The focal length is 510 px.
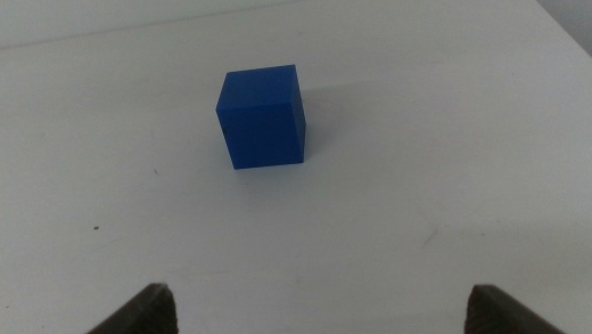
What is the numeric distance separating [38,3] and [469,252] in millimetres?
578

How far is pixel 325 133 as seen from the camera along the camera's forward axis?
38.5 centimetres

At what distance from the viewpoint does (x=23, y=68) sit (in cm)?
59.2

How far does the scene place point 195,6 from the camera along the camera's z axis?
61.9 centimetres

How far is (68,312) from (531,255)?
0.25m

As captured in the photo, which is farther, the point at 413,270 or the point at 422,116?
the point at 422,116

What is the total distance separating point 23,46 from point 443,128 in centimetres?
54.7

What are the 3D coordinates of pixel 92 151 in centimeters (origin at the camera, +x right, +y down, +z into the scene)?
(-16.6, -1.3, 41.8)

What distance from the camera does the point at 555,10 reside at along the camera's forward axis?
621 millimetres

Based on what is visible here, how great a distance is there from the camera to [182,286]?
28.6 cm

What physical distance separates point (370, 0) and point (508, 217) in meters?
0.36

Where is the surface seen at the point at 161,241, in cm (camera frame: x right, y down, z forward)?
(-8.4, 4.6, 31.9)

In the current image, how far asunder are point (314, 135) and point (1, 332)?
23.6 cm

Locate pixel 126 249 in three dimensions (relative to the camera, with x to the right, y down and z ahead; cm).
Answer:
(-10.5, 5.1, 31.8)

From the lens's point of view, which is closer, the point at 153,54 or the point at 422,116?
the point at 422,116

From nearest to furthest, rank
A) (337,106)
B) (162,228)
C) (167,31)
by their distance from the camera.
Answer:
1. (162,228)
2. (337,106)
3. (167,31)

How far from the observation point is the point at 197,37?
57.9 cm

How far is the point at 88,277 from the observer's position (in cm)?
30.3

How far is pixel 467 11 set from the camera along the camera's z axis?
0.52 m

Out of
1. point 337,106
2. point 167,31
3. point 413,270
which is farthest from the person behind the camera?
point 167,31

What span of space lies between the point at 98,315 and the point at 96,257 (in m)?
0.05

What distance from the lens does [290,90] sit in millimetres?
341
